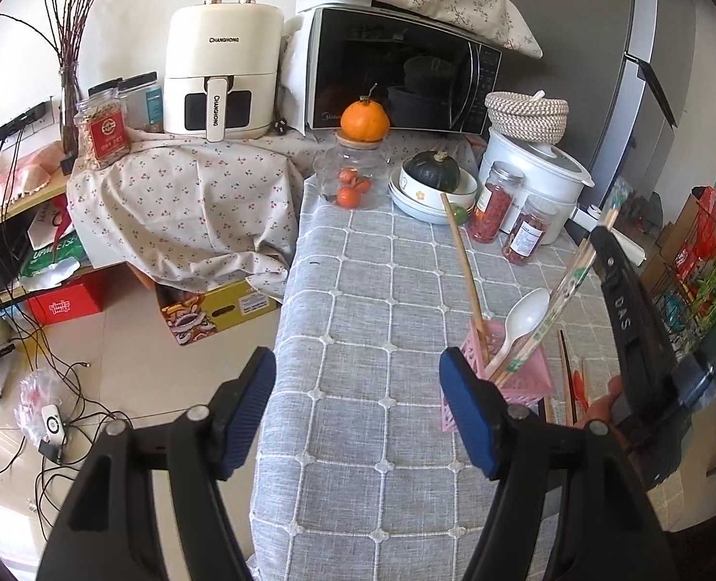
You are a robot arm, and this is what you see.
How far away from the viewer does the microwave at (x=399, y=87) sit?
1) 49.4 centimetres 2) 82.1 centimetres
1)
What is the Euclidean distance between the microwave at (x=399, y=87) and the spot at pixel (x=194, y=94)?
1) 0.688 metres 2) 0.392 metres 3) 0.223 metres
2)
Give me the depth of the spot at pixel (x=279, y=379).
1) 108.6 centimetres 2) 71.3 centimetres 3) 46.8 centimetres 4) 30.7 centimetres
4)
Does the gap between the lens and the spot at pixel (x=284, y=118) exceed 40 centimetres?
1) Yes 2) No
1)
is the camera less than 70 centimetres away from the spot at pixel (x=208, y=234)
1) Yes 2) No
1)
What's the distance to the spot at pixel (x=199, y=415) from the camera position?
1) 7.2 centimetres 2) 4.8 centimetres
1)
